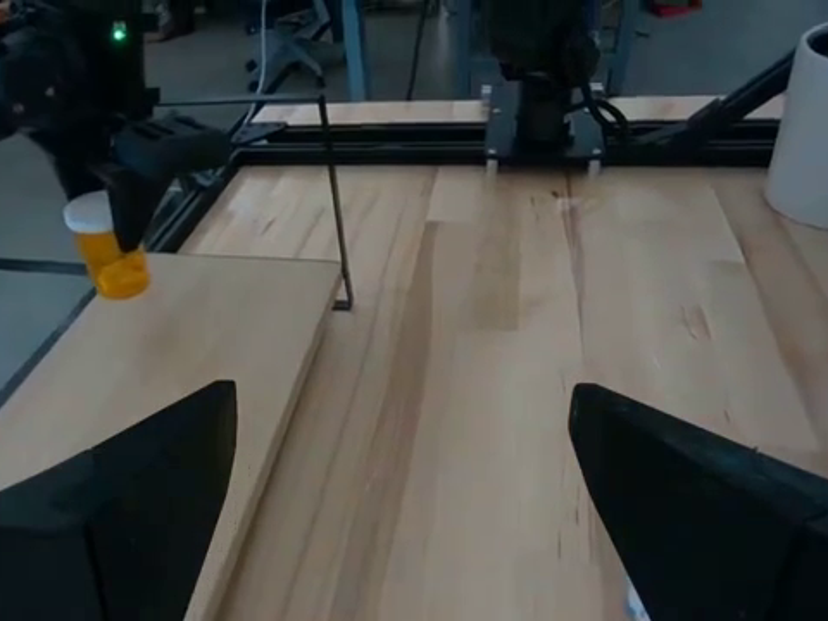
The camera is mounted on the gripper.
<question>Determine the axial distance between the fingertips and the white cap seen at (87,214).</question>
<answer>264 mm.</answer>
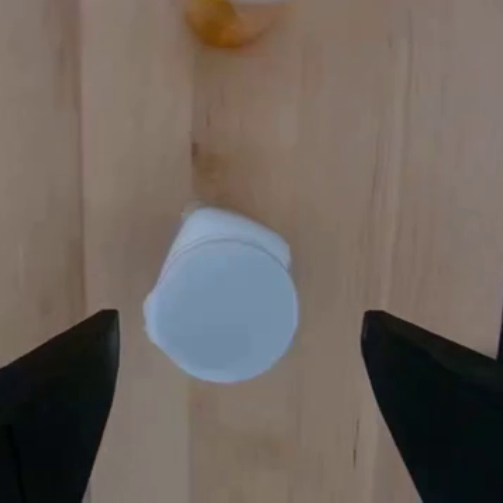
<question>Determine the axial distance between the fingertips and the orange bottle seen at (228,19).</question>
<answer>109 mm.</answer>
